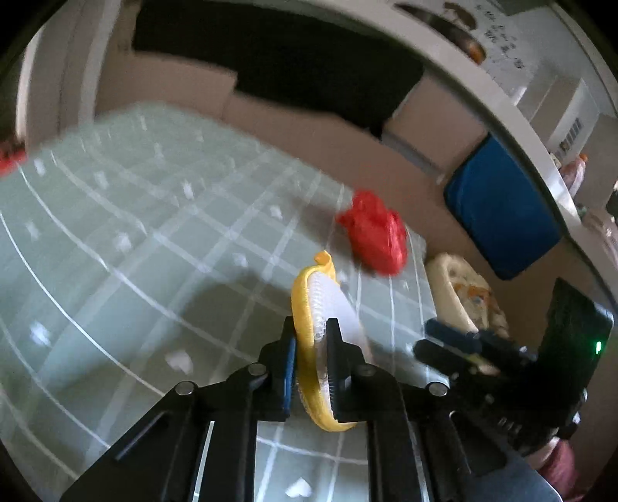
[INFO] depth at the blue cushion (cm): 36.9
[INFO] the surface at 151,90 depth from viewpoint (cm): 34.4
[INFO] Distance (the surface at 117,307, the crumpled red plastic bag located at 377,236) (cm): 24.9
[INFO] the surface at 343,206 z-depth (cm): 37.4
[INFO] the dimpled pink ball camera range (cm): No dimpled pink ball in this image
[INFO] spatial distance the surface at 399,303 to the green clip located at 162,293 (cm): No green clip in view
